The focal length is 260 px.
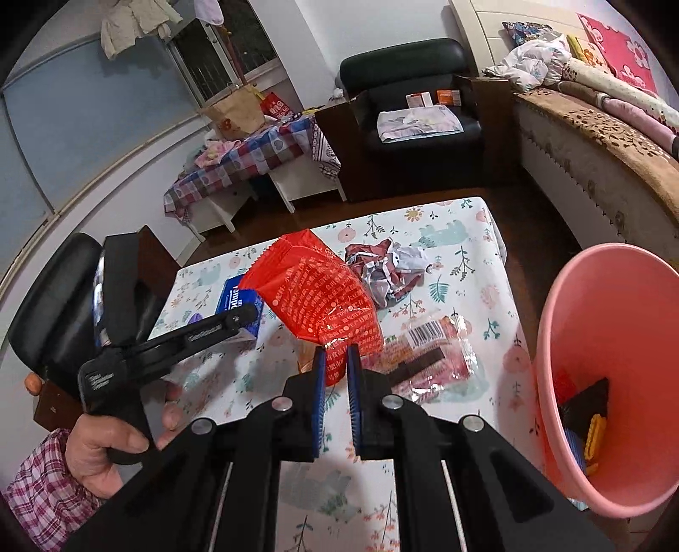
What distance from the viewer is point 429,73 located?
1.056 m

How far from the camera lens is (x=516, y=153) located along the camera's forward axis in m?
0.876

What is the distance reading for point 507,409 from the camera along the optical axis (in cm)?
13.6

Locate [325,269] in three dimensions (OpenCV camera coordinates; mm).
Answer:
(-6, -9, 130)

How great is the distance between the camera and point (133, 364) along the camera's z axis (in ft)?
0.385

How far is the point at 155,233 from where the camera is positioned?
4.975ft

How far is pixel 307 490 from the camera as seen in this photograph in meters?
0.149

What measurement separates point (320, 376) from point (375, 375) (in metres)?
0.021

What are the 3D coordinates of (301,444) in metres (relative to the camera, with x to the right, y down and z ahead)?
(-0.010, 0.045, 0.065)

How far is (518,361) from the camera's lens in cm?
15.0

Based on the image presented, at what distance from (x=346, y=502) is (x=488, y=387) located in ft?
0.422

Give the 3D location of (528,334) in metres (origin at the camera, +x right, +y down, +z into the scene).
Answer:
(0.547, 0.132, 0.596)

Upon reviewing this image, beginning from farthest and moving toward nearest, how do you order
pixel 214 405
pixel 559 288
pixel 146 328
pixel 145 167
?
pixel 145 167 > pixel 146 328 > pixel 214 405 > pixel 559 288

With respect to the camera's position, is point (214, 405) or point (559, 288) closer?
point (559, 288)

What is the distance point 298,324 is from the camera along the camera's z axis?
0.118 meters

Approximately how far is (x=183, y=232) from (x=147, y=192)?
0.457 m

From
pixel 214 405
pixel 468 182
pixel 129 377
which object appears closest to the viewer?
pixel 129 377

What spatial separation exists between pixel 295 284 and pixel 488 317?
160mm

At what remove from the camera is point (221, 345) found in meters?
0.289

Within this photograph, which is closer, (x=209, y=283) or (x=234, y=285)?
(x=234, y=285)

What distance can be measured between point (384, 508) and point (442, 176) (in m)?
1.261

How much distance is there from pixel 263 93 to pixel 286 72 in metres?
0.253

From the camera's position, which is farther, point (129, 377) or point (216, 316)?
point (216, 316)
